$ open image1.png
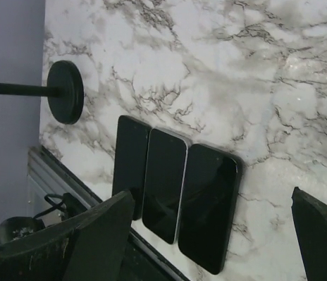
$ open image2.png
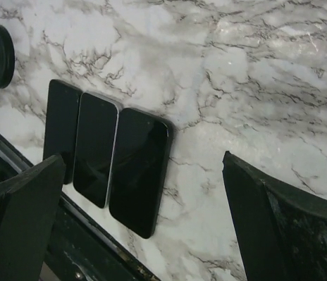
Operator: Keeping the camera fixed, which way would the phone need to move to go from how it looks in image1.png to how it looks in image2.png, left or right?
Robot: Left.
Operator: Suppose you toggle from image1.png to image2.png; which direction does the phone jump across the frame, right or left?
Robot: Left.
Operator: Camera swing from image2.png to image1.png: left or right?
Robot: Left.
